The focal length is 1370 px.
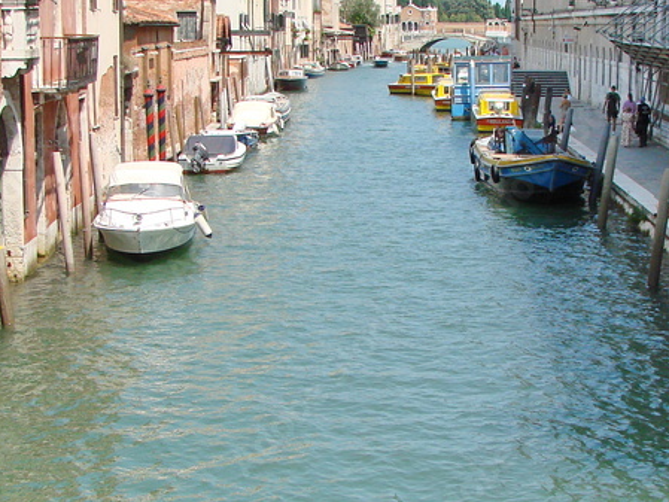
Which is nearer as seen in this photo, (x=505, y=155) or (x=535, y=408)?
(x=535, y=408)

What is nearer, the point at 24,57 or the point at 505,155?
the point at 24,57

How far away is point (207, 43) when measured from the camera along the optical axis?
44.5m

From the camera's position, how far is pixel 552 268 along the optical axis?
67.3 feet

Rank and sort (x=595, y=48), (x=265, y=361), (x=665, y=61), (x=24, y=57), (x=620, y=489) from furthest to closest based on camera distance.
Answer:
(x=595, y=48), (x=665, y=61), (x=24, y=57), (x=265, y=361), (x=620, y=489)

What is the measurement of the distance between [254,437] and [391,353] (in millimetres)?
3343

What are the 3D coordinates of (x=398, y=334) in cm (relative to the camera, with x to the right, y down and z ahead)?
(77, 100, 1632)

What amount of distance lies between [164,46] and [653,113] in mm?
12414

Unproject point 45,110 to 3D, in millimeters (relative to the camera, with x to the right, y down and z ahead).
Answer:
(-4317, -2095, 20708)

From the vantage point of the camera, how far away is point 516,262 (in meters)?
21.2

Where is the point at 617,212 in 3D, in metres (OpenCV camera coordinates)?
(5.27, -0.72, 25.30)

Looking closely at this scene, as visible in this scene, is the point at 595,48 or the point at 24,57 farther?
the point at 595,48

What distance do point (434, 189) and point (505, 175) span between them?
166 inches

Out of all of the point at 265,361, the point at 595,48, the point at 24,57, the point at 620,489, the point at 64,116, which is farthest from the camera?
the point at 595,48

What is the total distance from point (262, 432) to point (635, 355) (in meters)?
4.73

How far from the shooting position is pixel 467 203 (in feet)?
93.5

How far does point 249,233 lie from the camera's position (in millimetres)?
24320

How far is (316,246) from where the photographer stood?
22.8 m

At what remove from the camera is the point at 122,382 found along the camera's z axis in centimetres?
1422

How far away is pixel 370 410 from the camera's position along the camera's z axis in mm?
13132

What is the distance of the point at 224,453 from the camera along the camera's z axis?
11919 mm

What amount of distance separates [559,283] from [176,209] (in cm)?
599

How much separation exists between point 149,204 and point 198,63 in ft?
70.6
